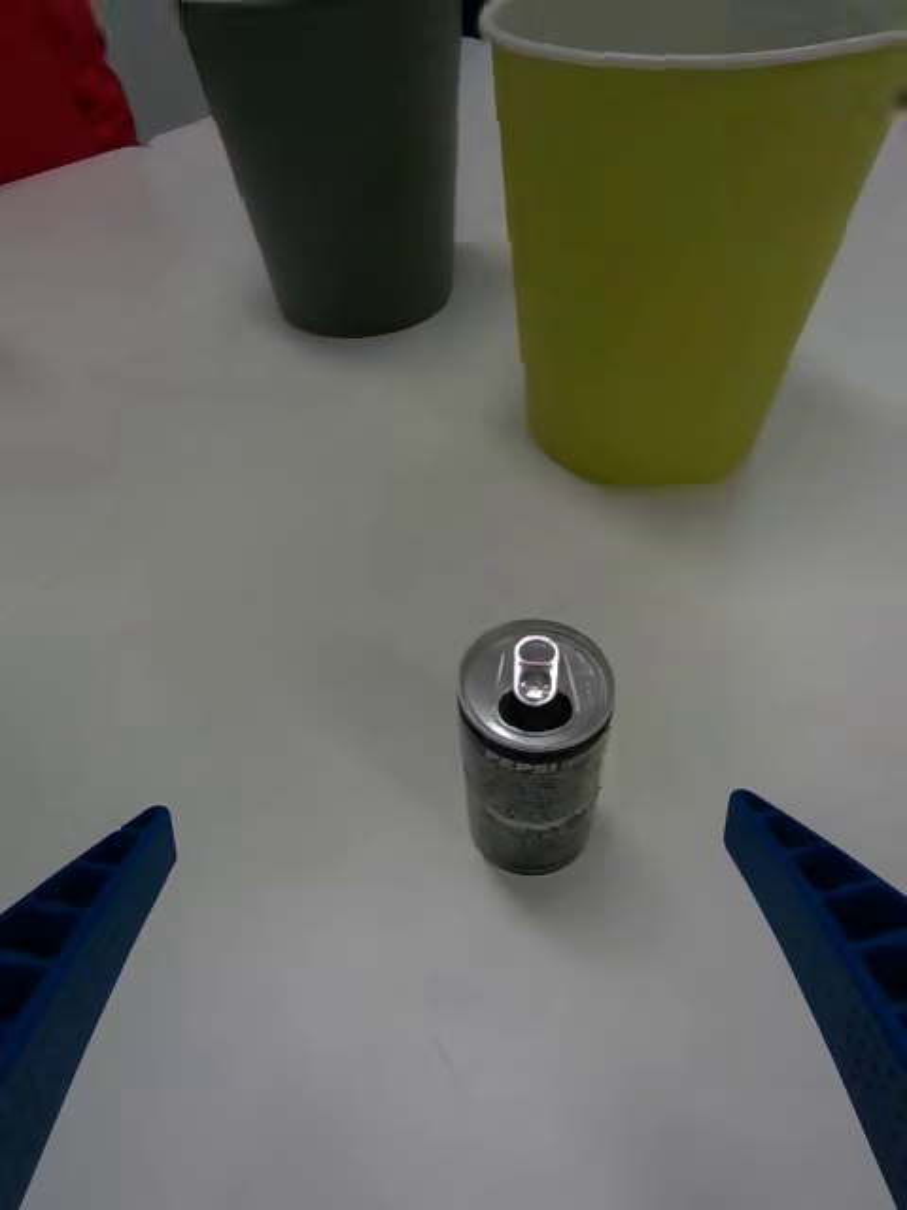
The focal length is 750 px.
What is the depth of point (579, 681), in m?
0.242
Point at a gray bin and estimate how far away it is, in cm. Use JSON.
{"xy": [350, 169], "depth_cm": 50.9}
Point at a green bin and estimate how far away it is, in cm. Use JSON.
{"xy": [683, 284], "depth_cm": 35.2}
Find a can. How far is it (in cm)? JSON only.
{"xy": [535, 759], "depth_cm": 23.0}
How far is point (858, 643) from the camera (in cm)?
36.8
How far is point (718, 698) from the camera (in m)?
0.352
